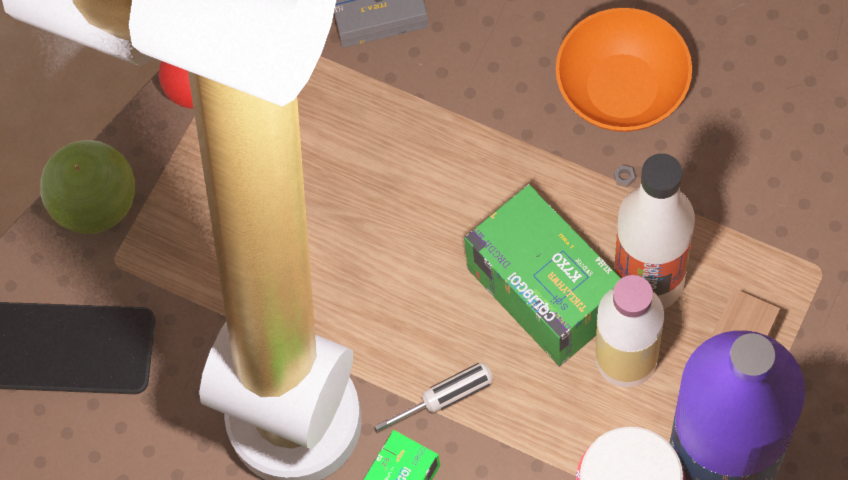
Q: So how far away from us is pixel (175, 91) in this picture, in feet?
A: About 5.9 feet.
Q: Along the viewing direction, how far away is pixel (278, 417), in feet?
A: About 5.2 feet.
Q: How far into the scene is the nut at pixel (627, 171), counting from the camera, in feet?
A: About 5.8 feet.
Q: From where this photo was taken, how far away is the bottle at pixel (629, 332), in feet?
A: About 5.3 feet.
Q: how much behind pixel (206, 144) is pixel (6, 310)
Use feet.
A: About 1.6 feet.
